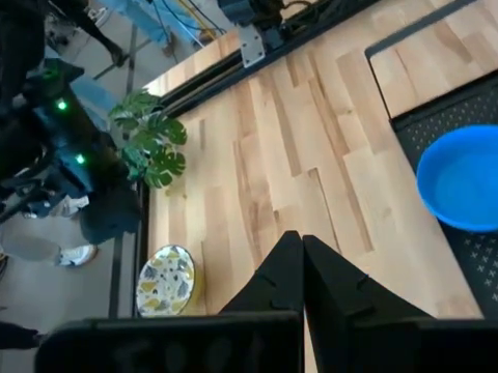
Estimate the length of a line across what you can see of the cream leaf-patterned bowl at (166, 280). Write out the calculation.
True span ≈ 9.3 cm
Opposite edges: (138, 280), (195, 280)
Apparent span = 195 - 138 = 57 px
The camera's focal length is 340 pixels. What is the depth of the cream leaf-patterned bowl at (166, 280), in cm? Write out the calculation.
Depth = focal length * true span / apparent span = 340 * 9.3 / 57 = 55.5 cm
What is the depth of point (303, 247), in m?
0.094
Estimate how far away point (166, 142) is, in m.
0.652
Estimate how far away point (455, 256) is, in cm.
38.8
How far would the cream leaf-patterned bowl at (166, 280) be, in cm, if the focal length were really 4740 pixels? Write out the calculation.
Depth = focal length * true span / apparent span = 4740 * 9.3 / 57 = 773.4 cm
